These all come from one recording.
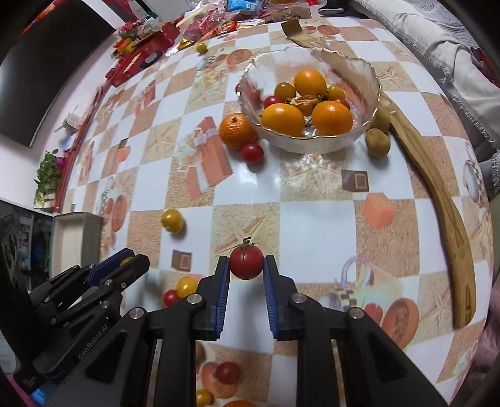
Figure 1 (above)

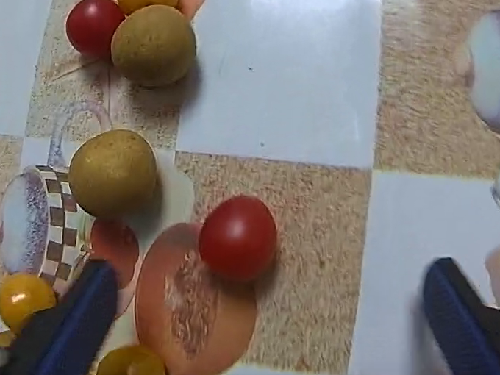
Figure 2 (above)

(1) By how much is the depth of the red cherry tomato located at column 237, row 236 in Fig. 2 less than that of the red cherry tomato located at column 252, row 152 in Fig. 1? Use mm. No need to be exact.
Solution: 42mm
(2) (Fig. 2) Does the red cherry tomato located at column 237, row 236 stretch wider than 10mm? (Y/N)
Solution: Y
